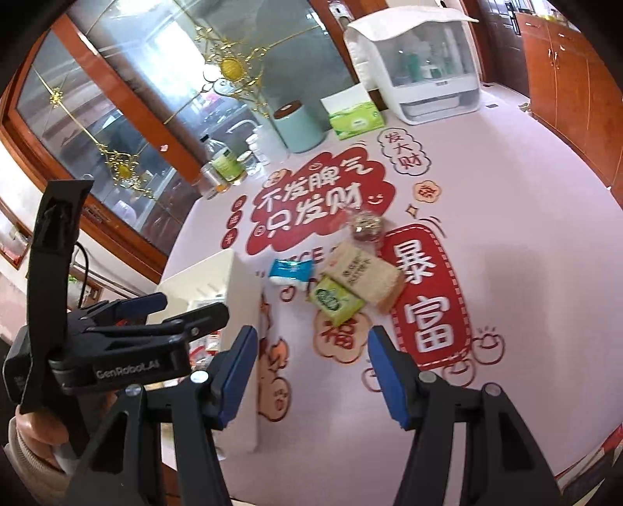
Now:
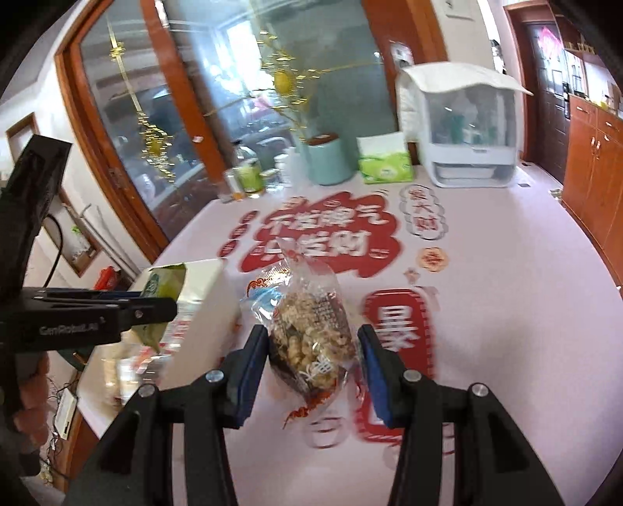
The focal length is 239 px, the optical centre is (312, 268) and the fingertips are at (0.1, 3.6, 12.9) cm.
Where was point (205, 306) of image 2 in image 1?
[229, 298]
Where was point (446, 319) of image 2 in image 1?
[456, 243]
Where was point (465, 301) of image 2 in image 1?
[468, 222]
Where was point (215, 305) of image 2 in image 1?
[238, 294]
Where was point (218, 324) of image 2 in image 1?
[247, 311]
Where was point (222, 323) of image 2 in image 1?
[251, 308]
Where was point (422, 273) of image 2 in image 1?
[421, 207]
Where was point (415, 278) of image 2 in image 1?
[416, 213]
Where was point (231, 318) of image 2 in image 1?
[258, 302]
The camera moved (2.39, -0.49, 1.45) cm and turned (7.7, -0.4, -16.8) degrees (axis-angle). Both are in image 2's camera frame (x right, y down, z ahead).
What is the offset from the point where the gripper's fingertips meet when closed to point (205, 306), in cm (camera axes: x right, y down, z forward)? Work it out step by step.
In image 1: (229, 298)
Lens distortion: too large to triangulate
Estimated depth: about 29.8 cm
Right of the camera: about -14.6 cm
Down from the camera: about 5.2 cm
Offset = (right, down, depth) - fingertips = (-14.6, 5.2, 29.8) - (0.1, 3.6, 12.9) = (-14.7, 1.6, 16.9) cm
If I closed now, would that point be between the fingertips? no
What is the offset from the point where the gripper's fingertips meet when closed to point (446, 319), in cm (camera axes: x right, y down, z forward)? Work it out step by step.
In image 1: (456, 243)
Lens distortion: too large to triangulate
Estimated depth: about 26.7 cm
Right of the camera: about 17.3 cm
Down from the camera: about 6.6 cm
Offset = (right, down, depth) - fingertips = (17.3, 6.6, 26.7) - (0.1, 3.6, 12.9) = (17.2, 3.0, 13.8) cm
If I closed now, would that point be between the fingertips? no
